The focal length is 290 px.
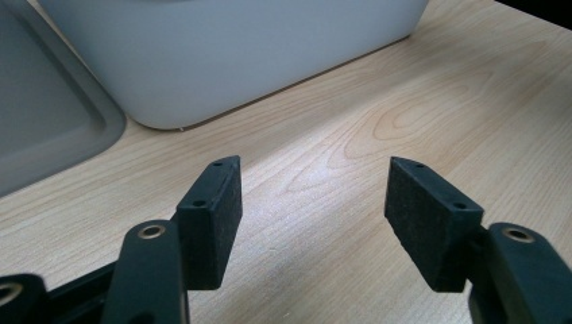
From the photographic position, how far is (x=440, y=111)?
0.223 meters

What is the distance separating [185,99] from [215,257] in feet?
0.358

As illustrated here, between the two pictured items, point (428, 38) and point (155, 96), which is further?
point (428, 38)

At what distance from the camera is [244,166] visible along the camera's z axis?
16.3 centimetres

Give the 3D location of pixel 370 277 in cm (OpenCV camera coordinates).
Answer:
(3.7, 5.1, 13.0)

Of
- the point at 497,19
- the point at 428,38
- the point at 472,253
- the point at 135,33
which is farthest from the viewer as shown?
the point at 497,19

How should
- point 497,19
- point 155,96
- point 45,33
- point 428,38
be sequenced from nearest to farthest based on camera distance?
point 155,96 → point 45,33 → point 428,38 → point 497,19

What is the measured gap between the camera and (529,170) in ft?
0.629

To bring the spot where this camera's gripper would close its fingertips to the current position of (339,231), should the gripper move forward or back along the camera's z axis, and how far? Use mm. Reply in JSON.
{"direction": "forward", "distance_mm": 30}

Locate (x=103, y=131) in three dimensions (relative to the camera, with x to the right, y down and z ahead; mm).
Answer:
(-103, -17, 164)

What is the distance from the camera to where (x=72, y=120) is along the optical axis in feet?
0.540

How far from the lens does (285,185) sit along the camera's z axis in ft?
0.518

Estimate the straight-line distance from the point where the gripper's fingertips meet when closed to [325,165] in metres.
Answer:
0.060

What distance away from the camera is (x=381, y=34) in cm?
25.4

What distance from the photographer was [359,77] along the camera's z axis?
0.786 ft

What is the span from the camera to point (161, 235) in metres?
0.065

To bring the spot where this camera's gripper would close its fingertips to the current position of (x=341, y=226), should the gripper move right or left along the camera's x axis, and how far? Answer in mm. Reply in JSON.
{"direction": "right", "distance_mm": 18}

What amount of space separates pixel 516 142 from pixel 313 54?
0.523ft

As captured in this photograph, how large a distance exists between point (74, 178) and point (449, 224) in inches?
6.34

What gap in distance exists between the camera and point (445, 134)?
20.6 cm

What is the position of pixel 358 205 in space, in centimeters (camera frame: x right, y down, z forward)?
(3.8, 2.3, 15.5)

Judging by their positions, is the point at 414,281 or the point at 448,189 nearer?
the point at 448,189

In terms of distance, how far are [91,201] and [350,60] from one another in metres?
0.219

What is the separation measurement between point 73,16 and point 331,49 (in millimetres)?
156

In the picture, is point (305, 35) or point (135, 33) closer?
point (135, 33)

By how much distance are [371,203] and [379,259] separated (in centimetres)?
3.2

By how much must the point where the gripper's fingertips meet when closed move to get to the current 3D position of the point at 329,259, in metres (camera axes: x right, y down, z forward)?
(0.010, 0.037, 0.020)
